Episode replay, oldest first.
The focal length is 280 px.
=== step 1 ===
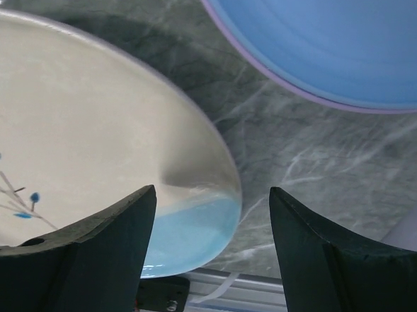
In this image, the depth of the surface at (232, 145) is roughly 18.5 cm.
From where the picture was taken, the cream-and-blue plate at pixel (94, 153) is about 15.2 cm away.
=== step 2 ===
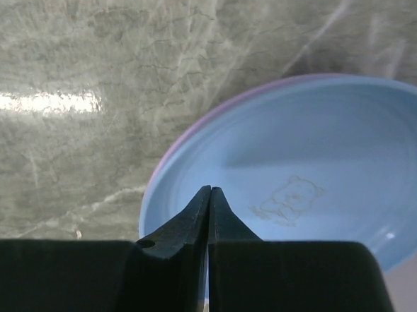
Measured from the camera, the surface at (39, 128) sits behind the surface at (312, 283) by 13.1 cm.
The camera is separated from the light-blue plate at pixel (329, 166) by 17.4 cm.
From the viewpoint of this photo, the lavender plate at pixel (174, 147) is 14.3 cm away.
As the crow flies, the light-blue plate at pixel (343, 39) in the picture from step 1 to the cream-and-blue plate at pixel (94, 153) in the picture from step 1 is 13.8 cm.
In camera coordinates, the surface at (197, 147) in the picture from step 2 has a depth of 15.5 cm.
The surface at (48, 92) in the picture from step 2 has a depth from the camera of 15.0 cm.
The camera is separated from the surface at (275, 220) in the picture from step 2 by 20.0 cm.
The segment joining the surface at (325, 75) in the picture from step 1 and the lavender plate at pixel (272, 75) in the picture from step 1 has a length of 2.6 cm.
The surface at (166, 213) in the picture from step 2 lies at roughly 17.7 cm from the camera.
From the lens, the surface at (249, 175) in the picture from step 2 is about 17.5 cm away.
